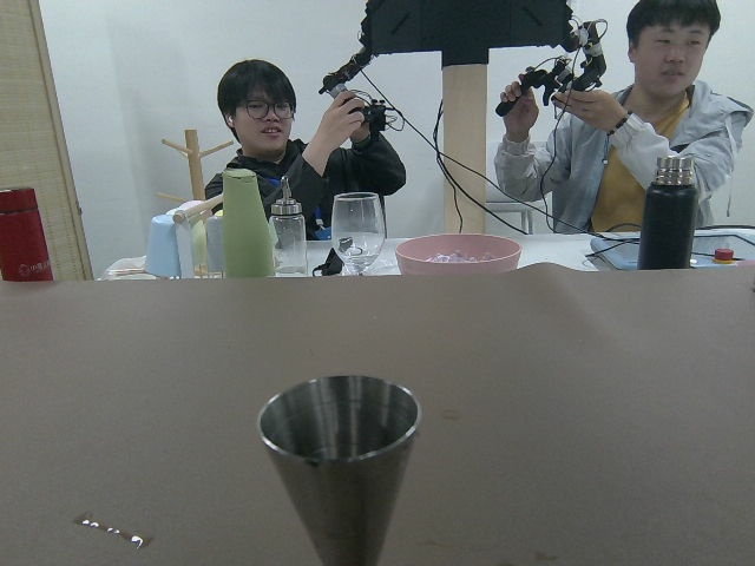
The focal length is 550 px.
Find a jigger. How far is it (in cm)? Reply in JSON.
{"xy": [336, 433], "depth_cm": 18.1}
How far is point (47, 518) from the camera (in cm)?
29.4
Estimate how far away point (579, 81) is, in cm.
128.8
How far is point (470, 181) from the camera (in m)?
1.24
